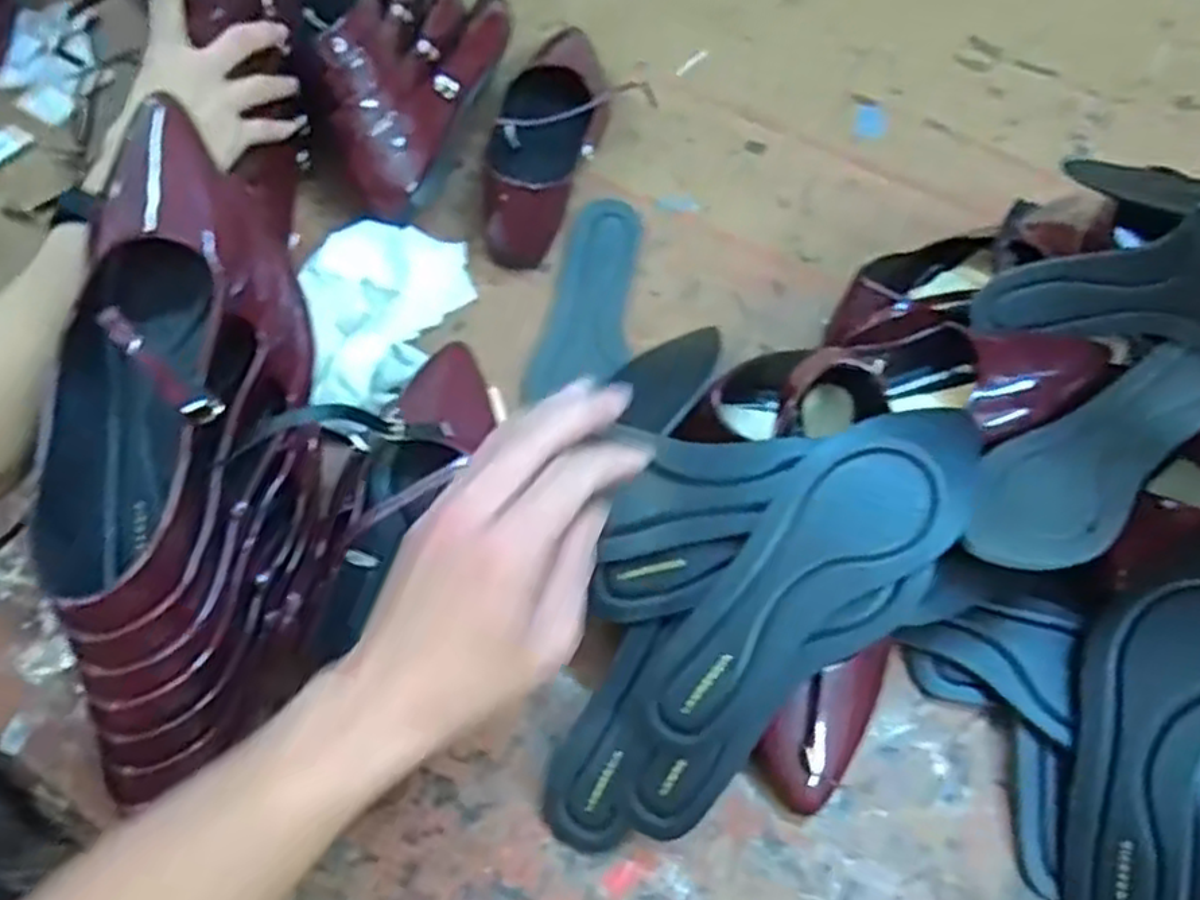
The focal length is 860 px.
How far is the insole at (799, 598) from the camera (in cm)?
46.1
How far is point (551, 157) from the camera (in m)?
0.660
